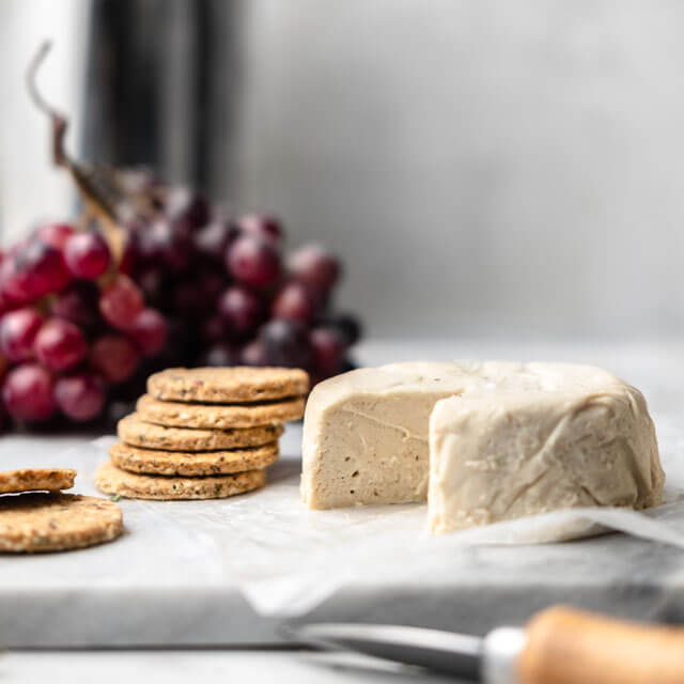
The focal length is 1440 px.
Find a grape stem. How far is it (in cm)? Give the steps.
Position in the image: (73, 167)
Opposite edges: (30, 62), (120, 257)
Span in the image = √((120 − 30)² + (257 − 62)²) = 215 px
Physical span ≈ 7.7 cm
Depth = focal length × physical span ÷ span in the image = 1440 × 7.7 ÷ 215 = 51.6 cm
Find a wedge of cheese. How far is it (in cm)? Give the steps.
Position in the image: (478, 441)
Opposite edges: (305, 438), (654, 441)
Span in the image = √((654 − 305)² + (441 − 438)²) = 349 px
Physical span ≈ 9.7 cm
Depth = focal length × physical span ÷ span in the image = 1440 × 9.7 ÷ 349 = 40.0 cm
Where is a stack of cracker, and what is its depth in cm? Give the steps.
Position in the image: (202, 433)
Opposite edges: (95, 482), (307, 386)
Span in the image = √((307 − 95)² + (482 − 386)²) = 233 px
Physical span ≈ 7.0 cm
Depth = focal length × physical span ÷ span in the image = 1440 × 7.0 ÷ 233 = 43.3 cm
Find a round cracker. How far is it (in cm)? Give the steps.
Position in the image: (174, 484)
Opposite edges: (95, 482), (262, 484)
Span in the image = √((262 − 95)² + (484 − 482)²) = 167 px
Physical span ≈ 4.9 cm
Depth = focal length × physical span ÷ span in the image = 1440 × 4.9 ÷ 167 = 42.3 cm
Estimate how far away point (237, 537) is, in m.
0.392
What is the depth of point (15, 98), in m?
0.653
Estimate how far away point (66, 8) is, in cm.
65.8
